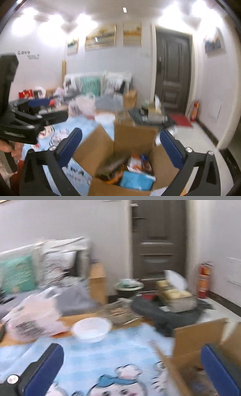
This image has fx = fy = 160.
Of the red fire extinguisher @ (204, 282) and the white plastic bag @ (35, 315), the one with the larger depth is the red fire extinguisher.
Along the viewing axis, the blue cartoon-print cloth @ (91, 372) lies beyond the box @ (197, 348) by 0.12 m.
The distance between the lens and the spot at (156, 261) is 2.19 m.
